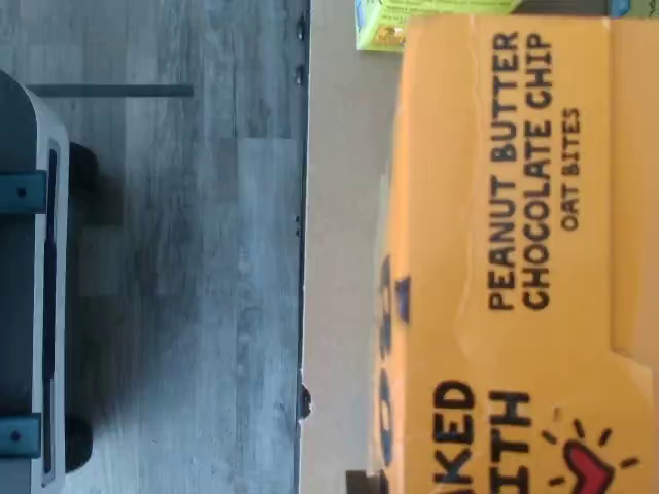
**Please report the distance between the lens and the surface at [267, 109]. Answer in a sentence.**
Its depth is about 97.5 centimeters.

**What's the difference between how far the surface at [255, 77] is and how far the surface at [358, 174] is from the camera? Tell me briefly.**
By about 72.5 centimeters.

**The surface at [41, 282] — depth? Tell me briefly.**
Approximately 64.6 centimeters.

**What's the range from the camera to the surface at [140, 220]? Tell me briefly.**
Roughly 95.9 centimeters.

**How far does the surface at [84, 276] lie from the point of view of this shot? Tell me briefly.**
Looks like 95.3 centimeters.

**The surface at [358, 174] and the surface at [267, 109]: distance? Answer in a sentence.**
That's roughly 76.0 centimeters.

**Find the depth of the surface at [293, 407]. Tell me briefly.**
94.6 centimeters.

